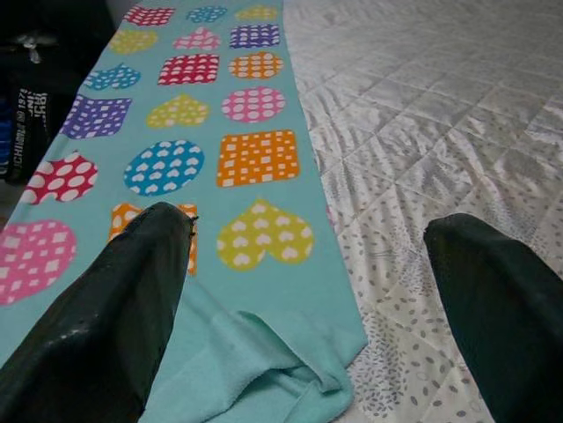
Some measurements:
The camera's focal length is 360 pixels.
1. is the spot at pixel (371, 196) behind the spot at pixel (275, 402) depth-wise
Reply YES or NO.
YES
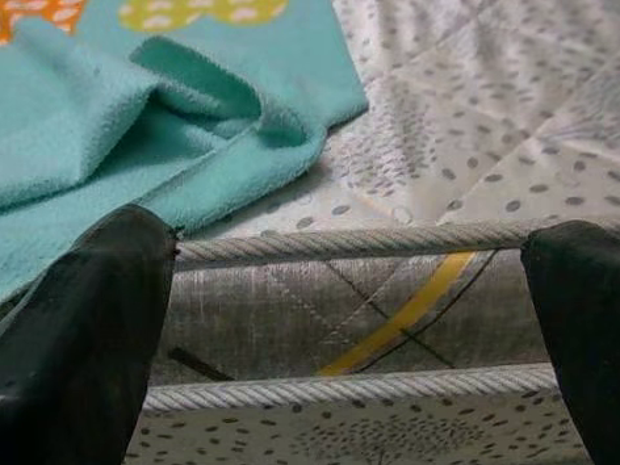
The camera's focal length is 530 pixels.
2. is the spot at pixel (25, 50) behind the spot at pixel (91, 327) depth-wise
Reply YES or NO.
YES
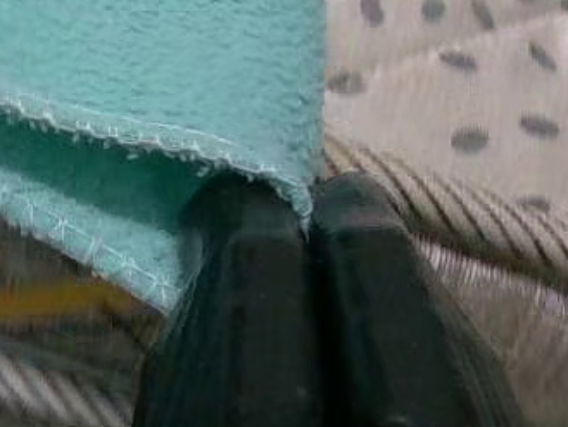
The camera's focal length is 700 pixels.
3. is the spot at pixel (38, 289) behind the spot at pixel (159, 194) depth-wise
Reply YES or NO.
YES
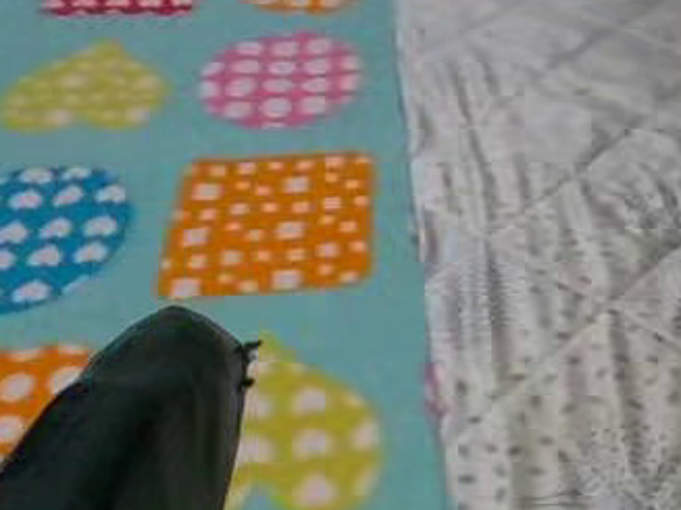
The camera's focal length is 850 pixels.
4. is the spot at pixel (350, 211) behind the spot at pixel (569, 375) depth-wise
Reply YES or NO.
YES
